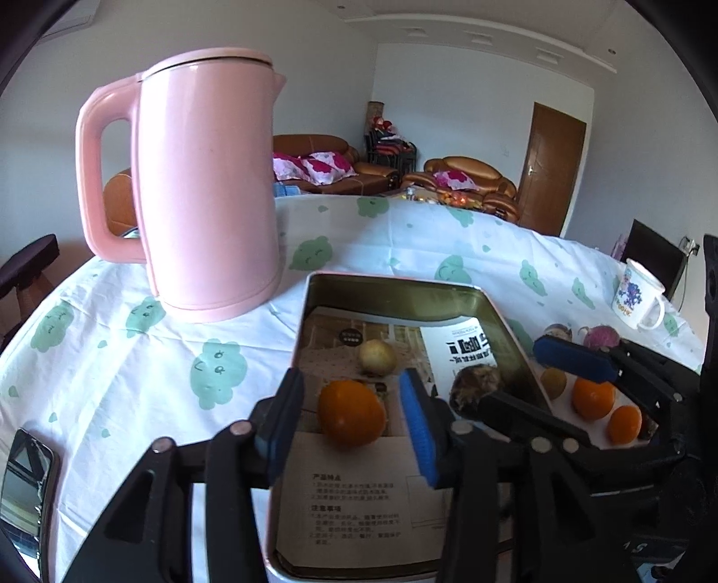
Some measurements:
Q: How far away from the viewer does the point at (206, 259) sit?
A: The camera is 20.0 cm from the point at (206, 259).
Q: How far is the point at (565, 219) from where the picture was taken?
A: Estimated at 312.4 cm.
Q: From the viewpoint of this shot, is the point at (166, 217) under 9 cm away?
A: Nope.
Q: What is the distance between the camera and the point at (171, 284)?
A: Depth: 20.4 cm.
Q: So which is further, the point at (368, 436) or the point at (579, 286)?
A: Farther: the point at (579, 286)
